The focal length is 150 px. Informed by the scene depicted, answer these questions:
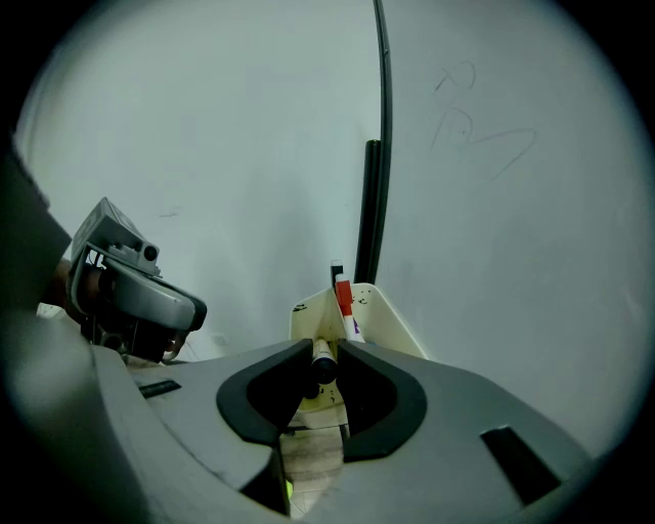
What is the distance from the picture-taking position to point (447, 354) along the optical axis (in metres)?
0.08

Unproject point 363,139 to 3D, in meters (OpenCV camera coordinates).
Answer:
(0.126, -0.434, 0.464)

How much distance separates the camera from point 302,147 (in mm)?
451

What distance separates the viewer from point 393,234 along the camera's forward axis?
0.14 m

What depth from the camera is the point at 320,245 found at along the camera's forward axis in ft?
1.96

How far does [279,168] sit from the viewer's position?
46.7 cm

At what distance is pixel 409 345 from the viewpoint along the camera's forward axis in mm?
114

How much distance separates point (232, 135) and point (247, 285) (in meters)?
0.58

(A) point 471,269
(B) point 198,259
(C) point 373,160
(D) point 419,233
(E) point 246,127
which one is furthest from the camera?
(B) point 198,259

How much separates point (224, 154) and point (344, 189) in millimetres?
445

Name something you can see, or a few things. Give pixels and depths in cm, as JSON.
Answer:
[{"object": "red pen", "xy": [343, 296], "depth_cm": 15.2}, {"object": "marker", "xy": [323, 359], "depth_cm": 9.8}]

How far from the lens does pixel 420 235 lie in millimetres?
106

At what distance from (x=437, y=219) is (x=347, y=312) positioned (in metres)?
0.11

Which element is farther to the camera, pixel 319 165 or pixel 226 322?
pixel 226 322

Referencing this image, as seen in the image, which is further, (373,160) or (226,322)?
(226,322)

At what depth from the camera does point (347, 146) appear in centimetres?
46.8

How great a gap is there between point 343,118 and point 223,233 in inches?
23.82

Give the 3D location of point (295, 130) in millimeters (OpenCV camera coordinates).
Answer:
(-112, -437, 422)
